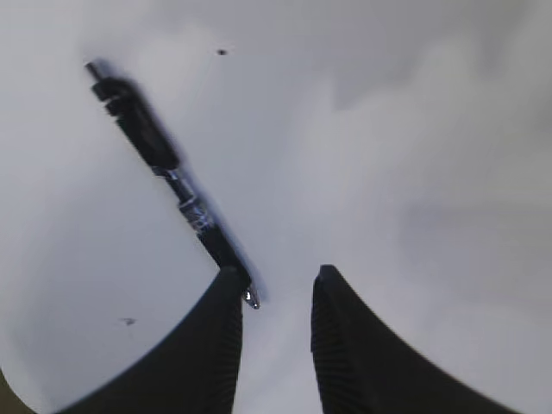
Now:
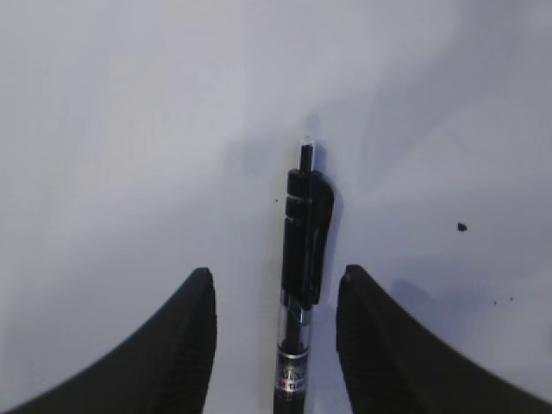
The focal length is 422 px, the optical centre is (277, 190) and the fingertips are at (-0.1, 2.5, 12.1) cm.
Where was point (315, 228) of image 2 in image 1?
[135, 111]
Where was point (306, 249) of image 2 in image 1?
[140, 130]
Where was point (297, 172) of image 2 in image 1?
[96, 84]
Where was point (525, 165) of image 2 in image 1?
out of view
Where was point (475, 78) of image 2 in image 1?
out of view
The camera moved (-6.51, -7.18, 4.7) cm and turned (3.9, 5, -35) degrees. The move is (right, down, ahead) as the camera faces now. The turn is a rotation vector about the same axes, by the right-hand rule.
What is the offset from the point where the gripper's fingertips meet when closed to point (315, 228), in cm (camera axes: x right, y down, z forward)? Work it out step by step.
Match in image 1: (135, 111)
Lens distortion: small
With the camera's turn undone = (135, 111) rotated by (-3.9, -5, 35) degrees = (162, 58)
Shift in y = 58 - 228 = -170 px
Pixels from centre = 58 - 190 = -132 px
Depth = (focal length * move down - pixels from centre * move ahead) / shift = (422 * (-7.18) - (-132) * 4.7) / (-170) = (-3029.96 - (-620.4)) / (-170) = -2409.56 / (-170) = 14.2 cm
Right of the camera = (x - centre x) * depth / focal length = (315 - 277) * 14.2 / 422 = 1.3 cm
Down from the camera = (y - centre y) * depth / focal length = (228 - 190) * 14.2 / 422 = 1.3 cm
From the fingertips = (right, down, depth) - fingertips = (1.3, 1.3, 14.2) - (-0.1, 2.5, 12.1) = (1.4, -1.2, 2.1) cm
Is that point where the fingertips would close? no
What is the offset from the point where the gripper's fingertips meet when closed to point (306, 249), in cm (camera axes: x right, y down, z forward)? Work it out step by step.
Match in image 1: (140, 130)
Lens distortion: small
With the camera's turn undone = (140, 130) rotated by (-3.9, -5, 35) degrees = (155, 77)
Shift in y = 77 - 249 = -172 px
Pixels from centre = 77 - 190 = -113 px
Depth = (focal length * move down - pixels from centre * move ahead) / shift = (422 * (-7.18) - (-113) * 4.7) / (-172) = (-3029.96 - (-531.1)) / (-172) = -2498.86 / (-172) = 14.5 cm
Right of the camera = (x - centre x) * depth / focal length = (306 - 277) * 14.5 / 422 = 1.0 cm
Down from the camera = (y - centre y) * depth / focal length = (249 - 190) * 14.5 / 422 = 2.0 cm
From the fingertips = (right, down, depth) - fingertips = (1.0, 2.0, 14.5) - (-0.1, 2.5, 12.1) = (1.1, -0.5, 2.4) cm
Is that point where the fingertips would close? no
